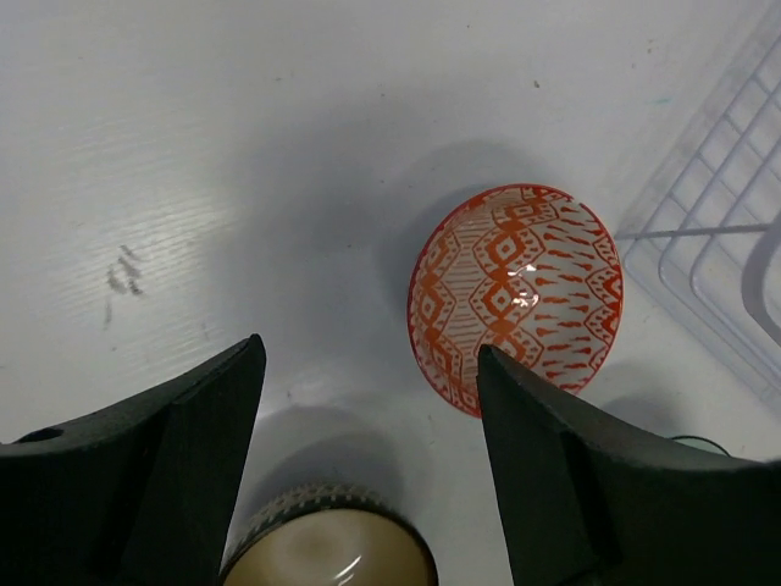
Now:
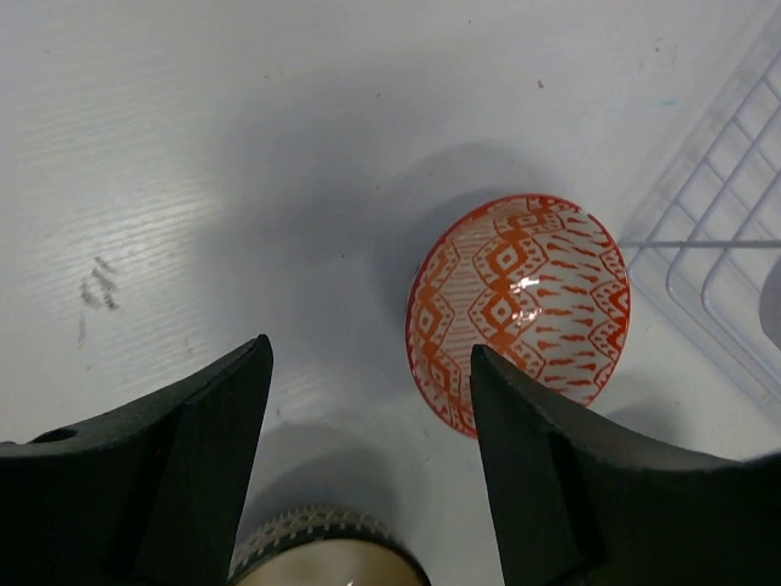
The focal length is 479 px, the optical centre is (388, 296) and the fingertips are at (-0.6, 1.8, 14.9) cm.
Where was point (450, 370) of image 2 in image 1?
[452, 355]
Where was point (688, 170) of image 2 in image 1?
[682, 165]
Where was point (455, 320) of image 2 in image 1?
[457, 307]
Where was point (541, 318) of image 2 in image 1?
[539, 305]
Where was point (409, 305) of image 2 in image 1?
[410, 287]
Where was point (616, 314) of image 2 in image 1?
[610, 300]
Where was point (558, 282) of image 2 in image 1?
[555, 271]
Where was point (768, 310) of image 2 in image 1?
[749, 288]
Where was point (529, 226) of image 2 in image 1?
[525, 217]
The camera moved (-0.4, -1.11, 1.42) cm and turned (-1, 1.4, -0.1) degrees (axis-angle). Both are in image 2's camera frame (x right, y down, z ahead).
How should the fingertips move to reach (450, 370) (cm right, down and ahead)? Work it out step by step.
Same point in image 1: (452, 355)
Lens distortion: small
With the camera's turn undone = (452, 355) rotated by (1, -1.4, 0.1) degrees = (440, 346)
Disparity in y = 346 - 370 = -24 px
Pixels from centre = 346 - 296 = 50 px
Depth = (focal length * move down - pixels from centre * move ahead) / disparity = (479 * (-1.11) - 50 * 1.42) / (-24) = (-531.69 - 71) / (-24) = -602.69 / (-24) = 25.1 cm
Right of the camera = (x - centre x) * depth / focal length = (450 - 388) * 25.1 / 479 = 3.2 cm
Down from the camera = (y - centre y) * depth / focal length = (370 - 296) * 25.1 / 479 = 3.9 cm
From the fingertips = (right, down, depth) - fingertips = (3.2, 3.9, 25.1) - (-0.6, 1.8, 14.9) = (3.8, 2.1, 10.2) cm
If I closed now, would that point be between the fingertips? no
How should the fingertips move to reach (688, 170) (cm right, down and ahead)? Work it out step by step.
Same point in image 1: (682, 165)
Lens distortion: small
With the camera's turn undone = (682, 165) rotated by (1, -1.4, 0.1) degrees = (668, 158)
Disparity in x = 668 - 688 = -20 px
Pixels from centre = 668 - 388 = 280 px
Depth = (focal length * move right - pixels from centre * move ahead) / disparity = (479 * (-0.4) - 280 * 1.42) / (-20) = (-191.6 - 397.6) / (-20) = -589.2 / (-20) = 29.5 cm
Right of the camera: about 18.7 cm
Down from the camera: about -7.8 cm
From the fingertips = (right, down, depth) - fingertips = (18.7, -7.8, 29.5) - (-0.6, 1.8, 14.9) = (19.3, -9.6, 14.6) cm
If I closed now, would that point be between the fingertips? no
